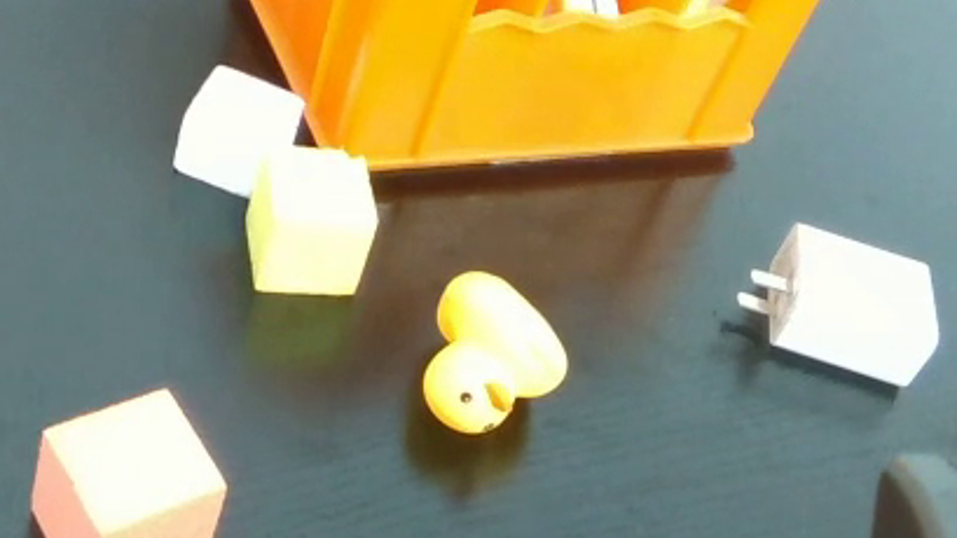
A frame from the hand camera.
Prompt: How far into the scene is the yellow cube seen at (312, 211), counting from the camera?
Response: 19.2 in

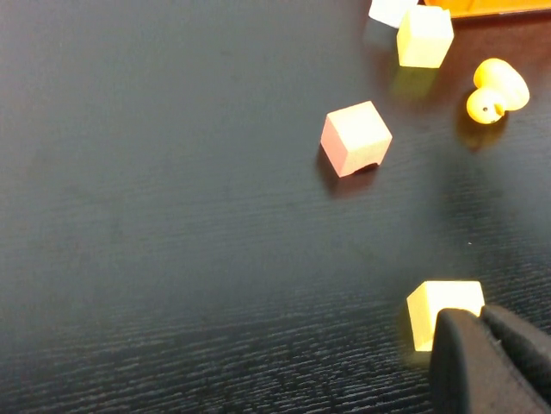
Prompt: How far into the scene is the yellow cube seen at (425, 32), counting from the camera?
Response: 17.8 in

